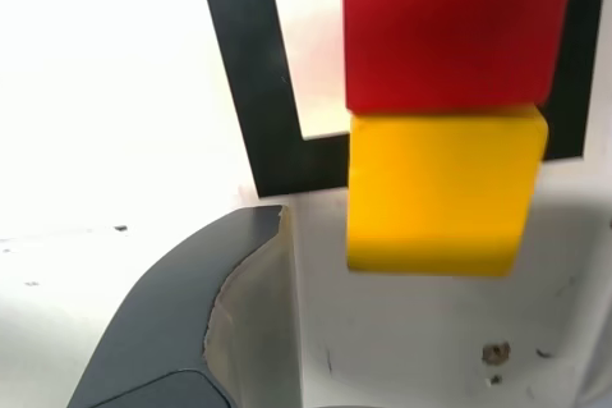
How far should the jaws open to grab the yellow cube at pixel (443, 189)?
(1) 4.0 cm
(2) 2.1 cm
(3) 1.1 cm
(4) 7.7 cm
1
Distance of the red cube at pixel (454, 26) relative to the yellow cube at pixel (443, 189)?
(1) 2.0 cm
(2) 10.3 cm
(3) 5.9 cm
(4) 3.4 cm
4
